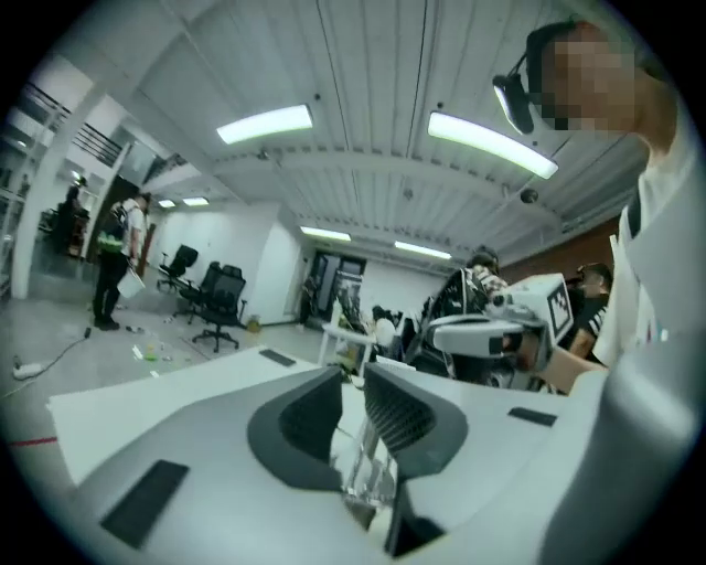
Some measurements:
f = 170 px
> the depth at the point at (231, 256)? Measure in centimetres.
about 316.1 centimetres
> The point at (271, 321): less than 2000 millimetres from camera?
no
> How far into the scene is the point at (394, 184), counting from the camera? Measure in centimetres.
about 226.1 centimetres
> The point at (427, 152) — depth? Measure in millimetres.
about 1563 millimetres
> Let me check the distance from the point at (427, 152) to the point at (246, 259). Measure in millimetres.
about 3619 millimetres
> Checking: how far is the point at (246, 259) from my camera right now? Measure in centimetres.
about 314.1 centimetres
